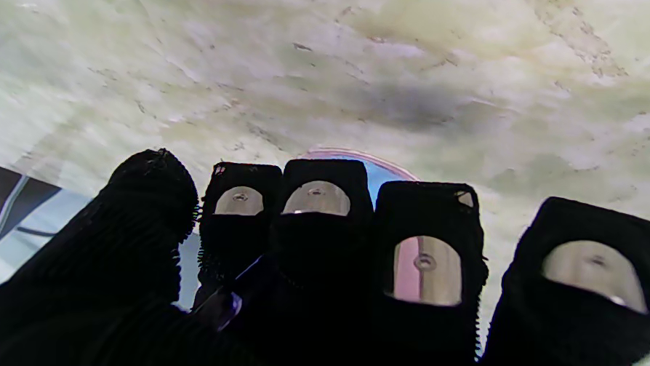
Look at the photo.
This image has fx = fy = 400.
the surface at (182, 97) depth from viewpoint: 8 in
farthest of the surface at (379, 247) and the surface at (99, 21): the surface at (99, 21)
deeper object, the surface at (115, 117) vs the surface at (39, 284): the surface at (115, 117)
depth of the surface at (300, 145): 8 in
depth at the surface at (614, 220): 3 in
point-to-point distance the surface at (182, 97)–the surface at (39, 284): 6 in
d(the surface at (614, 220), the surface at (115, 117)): 10 in
